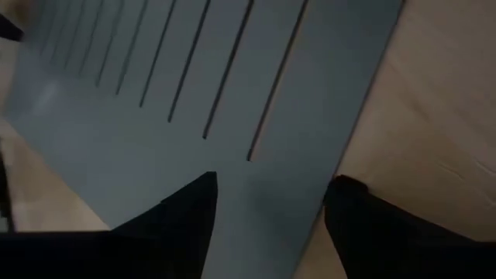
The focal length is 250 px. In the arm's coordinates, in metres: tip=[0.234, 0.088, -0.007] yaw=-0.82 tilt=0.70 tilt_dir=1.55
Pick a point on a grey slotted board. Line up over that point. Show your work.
Grey slotted board: pixel (125, 155)
Going straight down, the gripper lands at: (281, 182)
Offset right in the picture ≈ -0.112 m
Offset up in the picture ≈ 0.015 m
Picture right, in the arm's axes = (cos(yaw), sin(yaw)) = (cos(-0.82), sin(-0.82)) = (0.682, -0.731)
Picture up, in the arm's axes = (-sin(yaw), cos(yaw)) = (0.731, 0.682)
Move = offset right × picture right + offset up × picture up = -0.112 × (0.682, -0.731) + 0.015 × (0.731, 0.682) = (-0.065, 0.092) m
New position = tip + move = (0.234, 0.088) + (-0.065, 0.092) = (0.169, 0.180) m
Distance to move = √((-0.065)² + 0.092²) = 0.113 m
Lined up before the move (within 0.02 m)? 0.113 ≥ 0.02, so no
